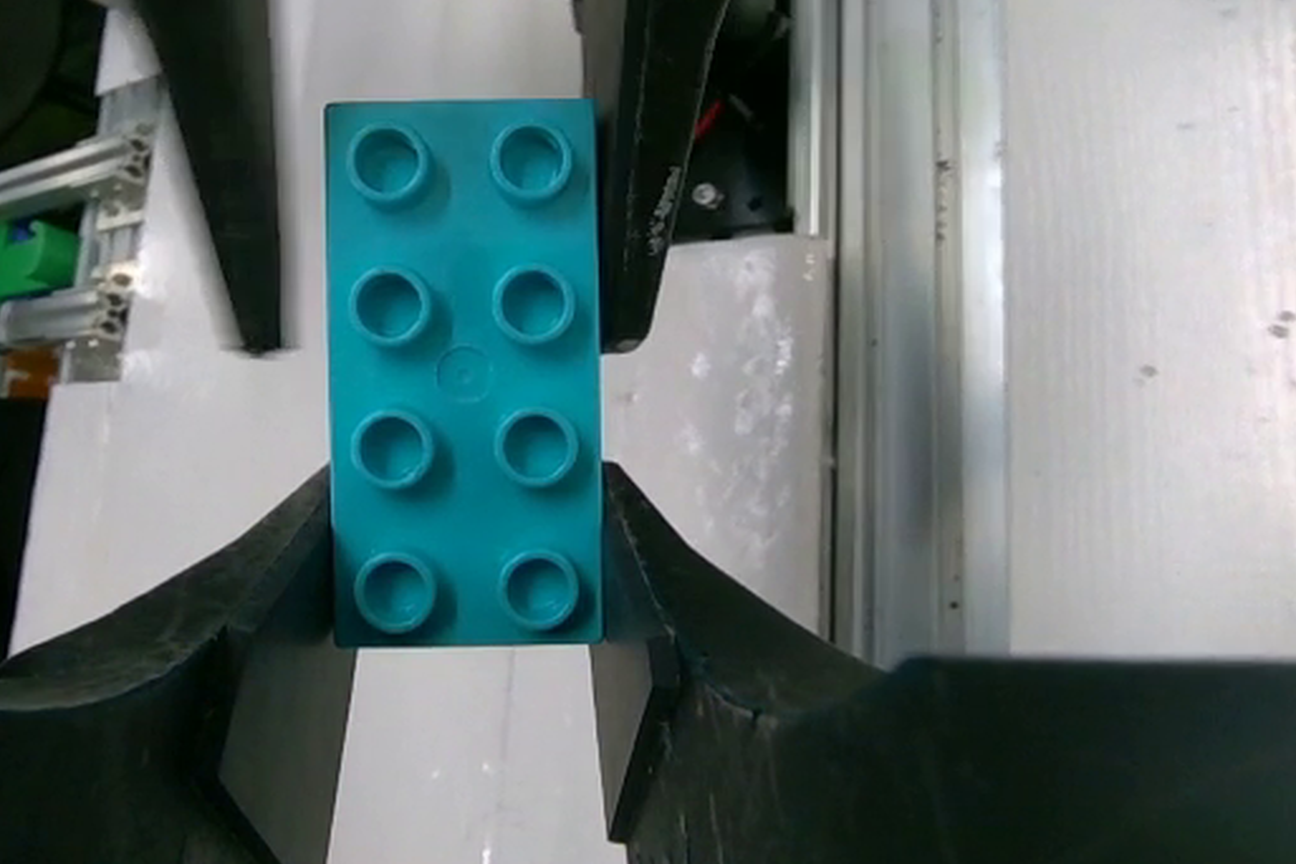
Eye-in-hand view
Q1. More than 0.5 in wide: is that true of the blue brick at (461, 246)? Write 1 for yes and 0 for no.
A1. 1

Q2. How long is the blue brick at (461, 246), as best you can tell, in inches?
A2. 2.4

